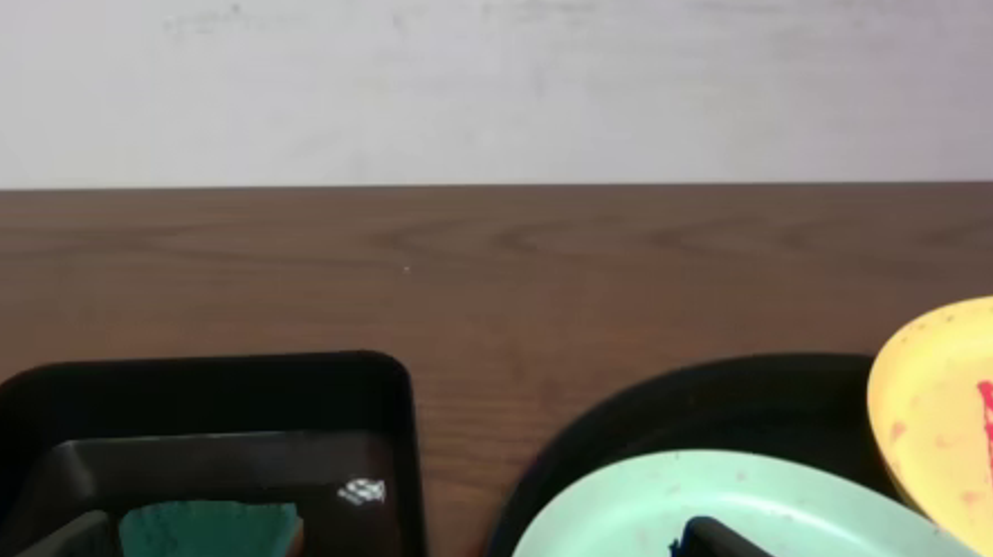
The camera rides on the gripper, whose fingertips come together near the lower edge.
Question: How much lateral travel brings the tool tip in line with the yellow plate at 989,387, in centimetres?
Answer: right 27.0 centimetres

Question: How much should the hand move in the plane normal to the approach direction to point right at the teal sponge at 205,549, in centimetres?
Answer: left 6.7 centimetres; down 12.0 centimetres

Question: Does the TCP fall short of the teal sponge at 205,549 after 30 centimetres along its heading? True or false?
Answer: false

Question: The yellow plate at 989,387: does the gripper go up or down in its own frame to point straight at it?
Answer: down

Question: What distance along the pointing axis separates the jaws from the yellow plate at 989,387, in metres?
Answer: 0.207 metres

